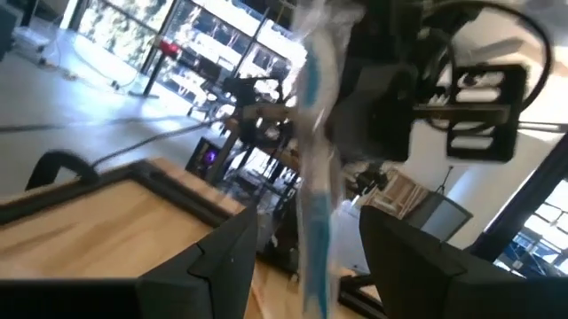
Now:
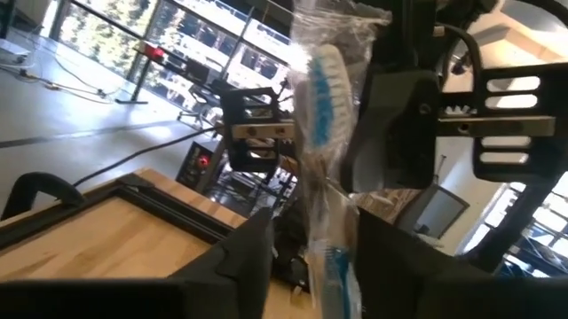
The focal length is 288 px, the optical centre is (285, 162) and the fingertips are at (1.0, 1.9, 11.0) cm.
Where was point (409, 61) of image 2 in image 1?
[394, 57]
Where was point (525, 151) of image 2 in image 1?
[489, 138]
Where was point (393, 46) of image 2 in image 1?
[384, 45]
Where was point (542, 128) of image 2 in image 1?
[499, 117]
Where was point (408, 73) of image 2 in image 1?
[391, 65]
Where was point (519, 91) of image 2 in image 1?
[485, 86]
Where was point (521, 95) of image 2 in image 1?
[488, 90]
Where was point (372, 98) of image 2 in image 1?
[358, 84]
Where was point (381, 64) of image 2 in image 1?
[371, 59]
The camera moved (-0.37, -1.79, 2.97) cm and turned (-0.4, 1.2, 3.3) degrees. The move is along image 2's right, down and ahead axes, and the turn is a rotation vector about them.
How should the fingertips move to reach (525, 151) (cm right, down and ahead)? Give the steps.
Match in image 1: (489, 138)
Lens distortion: small
With the camera's turn undone = (489, 138) rotated by (0.4, -1.2, -3.3) degrees = (478, 125)
Parallax in x = 478 - 525 = -47 px
Pixels from centre = 478 - 285 = 193 px
Depth = (focal length × move right - pixels from centre × move ahead) / parallax = (288 × (-0.37) - 193 × 2.97) / (-47) = (-106.56 - 573.21) / (-47) = -679.77 / (-47) = 14.5 cm
Right of the camera ≈ 12.3 cm
Down from the camera ≈ -0.5 cm
Offset = (right, down, depth) - fingertips = (12.3, -0.5, 14.5) - (1.0, 1.9, 11.0) = (11.3, -2.4, 3.5) cm
Between the fingers? no
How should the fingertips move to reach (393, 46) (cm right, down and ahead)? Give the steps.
Match in image 1: (384, 45)
Lens distortion: small
With the camera's turn undone = (384, 45) rotated by (0.4, -1.2, -3.3) degrees = (371, 38)
Parallax in x = 371 - 393 = -22 px
Pixels from centre = 371 - 285 = 86 px
Depth = (focal length × move right - pixels from centre × move ahead) / parallax = (288 × (-0.37) - 86 × 2.97) / (-22) = (-106.56 - 255.42) / (-22) = -361.98 / (-22) = 16.5 cm
Right of the camera = (x - centre x) × depth / focal length = (393 - 285) × 16.5 / 288 = 6.2 cm
Down from the camera = (y - centre y) × depth / focal length = (46 - 162) × 16.5 / 288 = -6.6 cm
Offset = (right, down, depth) - fingertips = (6.2, -6.6, 16.5) - (1.0, 1.9, 11.0) = (5.2, -8.5, 5.5) cm
Between the fingers? no
